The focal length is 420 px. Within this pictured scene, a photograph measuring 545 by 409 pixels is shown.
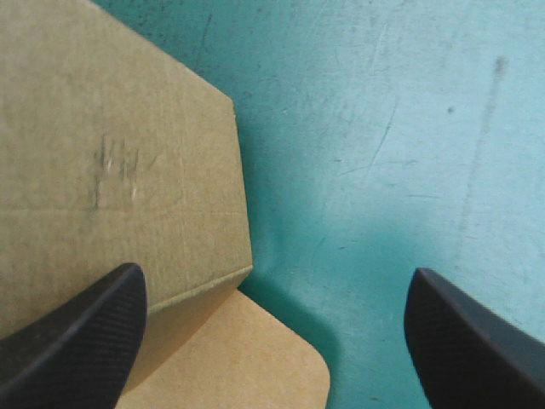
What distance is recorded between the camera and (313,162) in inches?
10.84

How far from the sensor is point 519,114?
24.7 centimetres

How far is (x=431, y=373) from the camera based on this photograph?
0.345 ft

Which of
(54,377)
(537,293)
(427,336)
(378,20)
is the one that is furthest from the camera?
(378,20)

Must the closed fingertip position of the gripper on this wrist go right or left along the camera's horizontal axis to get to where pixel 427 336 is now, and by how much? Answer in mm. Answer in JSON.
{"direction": "right", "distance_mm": 38}

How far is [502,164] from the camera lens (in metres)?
0.247

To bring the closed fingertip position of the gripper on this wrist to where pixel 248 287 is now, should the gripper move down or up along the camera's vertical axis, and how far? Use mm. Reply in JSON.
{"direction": "down", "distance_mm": 36}

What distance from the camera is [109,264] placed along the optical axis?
0.126 meters

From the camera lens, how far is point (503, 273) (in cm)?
24.2

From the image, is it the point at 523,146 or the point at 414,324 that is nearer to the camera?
the point at 414,324

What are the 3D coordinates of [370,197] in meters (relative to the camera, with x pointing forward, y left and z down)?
(0.264, -0.062, 0.008)

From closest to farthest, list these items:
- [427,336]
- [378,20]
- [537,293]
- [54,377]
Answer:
[54,377] → [427,336] → [537,293] → [378,20]

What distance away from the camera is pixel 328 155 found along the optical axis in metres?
0.273

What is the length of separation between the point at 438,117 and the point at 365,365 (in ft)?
0.514

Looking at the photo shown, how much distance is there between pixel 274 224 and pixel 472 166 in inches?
4.95

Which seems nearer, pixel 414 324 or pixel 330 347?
pixel 414 324

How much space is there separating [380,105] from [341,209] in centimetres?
7.0

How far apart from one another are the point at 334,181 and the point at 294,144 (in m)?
0.037

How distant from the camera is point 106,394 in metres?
0.099

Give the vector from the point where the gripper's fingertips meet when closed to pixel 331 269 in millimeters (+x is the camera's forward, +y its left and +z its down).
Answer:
(144, -37, 22)

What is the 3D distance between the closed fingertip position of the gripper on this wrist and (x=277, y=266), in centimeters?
15.5

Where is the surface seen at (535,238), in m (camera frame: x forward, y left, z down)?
(0.239, -0.149, 0.030)

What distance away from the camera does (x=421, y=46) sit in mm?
263

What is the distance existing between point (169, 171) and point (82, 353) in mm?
88

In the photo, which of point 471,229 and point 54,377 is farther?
point 471,229

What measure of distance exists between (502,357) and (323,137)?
20.8 cm

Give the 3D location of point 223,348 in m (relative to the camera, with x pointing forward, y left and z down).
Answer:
(0.271, 0.031, 0.105)
